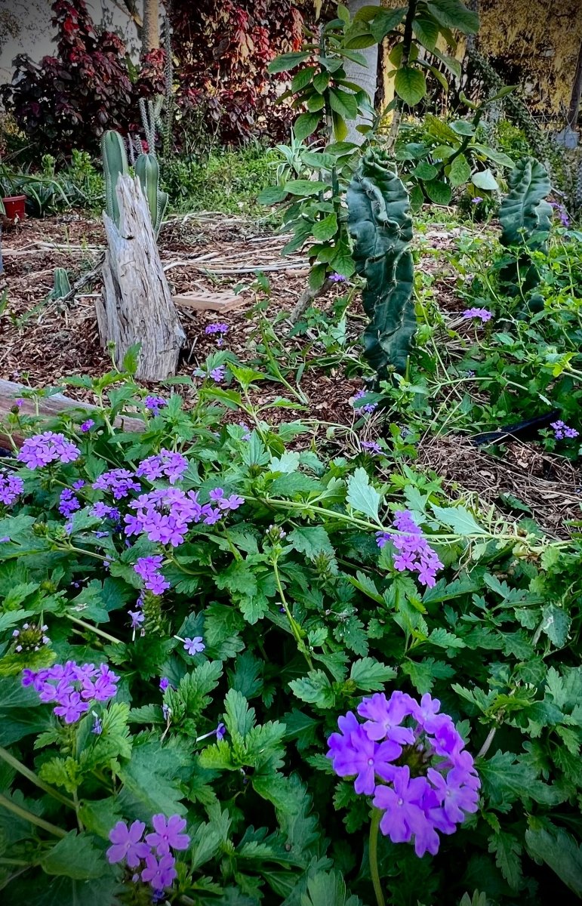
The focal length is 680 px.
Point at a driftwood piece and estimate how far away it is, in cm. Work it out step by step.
Location: (137, 290)
Edge pixels: (121, 176), (152, 379)
Size in the image = √((152 − 121)² + (379 − 176)²) = 205 px
Actual size ≈ 58.6 cm
Distance = focal length × actual size ÷ size in the image = 680 × 58.6 ÷ 205 = 194.4 cm
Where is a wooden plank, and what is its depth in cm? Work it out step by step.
Location: (210, 300)
Edge pixels: (173, 299), (246, 303)
Size in the image = √((246 − 173)² + (303 − 299)²) = 73 px
Actual size ≈ 23.6 cm
Distance = focal length × actual size ÷ size in the image = 680 × 23.6 ÷ 73 = 219.8 cm
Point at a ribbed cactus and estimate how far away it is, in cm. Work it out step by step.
Location: (383, 259)
Edge pixels: (373, 149), (395, 370)
Size in the image = √((395 − 373)² + (370 − 149)²) = 222 px
Actual size ≈ 49.4 cm
Distance = focal length × actual size ÷ size in the image = 680 × 49.4 ÷ 222 = 151.3 cm
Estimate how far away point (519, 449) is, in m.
1.521
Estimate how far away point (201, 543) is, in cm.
103.2
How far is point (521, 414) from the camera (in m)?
1.594
